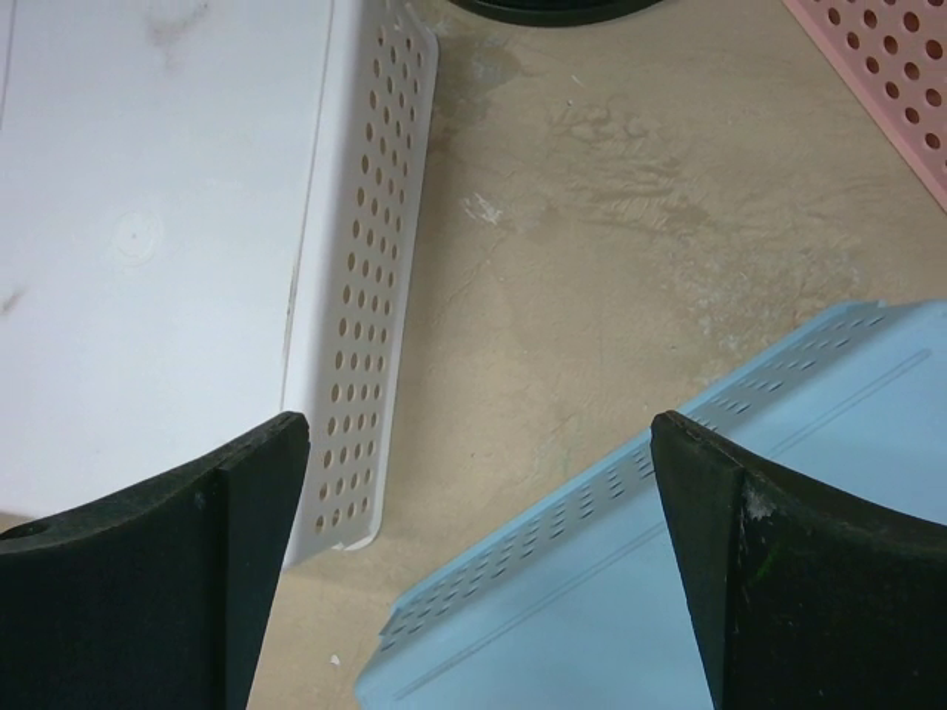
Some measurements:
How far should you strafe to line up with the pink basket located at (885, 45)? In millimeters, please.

179 millimeters to the right

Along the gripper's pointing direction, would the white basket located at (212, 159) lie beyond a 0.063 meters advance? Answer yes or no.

yes

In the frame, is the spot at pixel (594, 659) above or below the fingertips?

below

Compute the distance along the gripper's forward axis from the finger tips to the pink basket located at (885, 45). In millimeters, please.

around 186 millimeters

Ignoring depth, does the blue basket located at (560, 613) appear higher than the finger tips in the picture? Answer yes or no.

no

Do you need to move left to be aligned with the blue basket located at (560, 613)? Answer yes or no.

no

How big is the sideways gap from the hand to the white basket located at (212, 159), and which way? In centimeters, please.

11.6 centimeters to the left

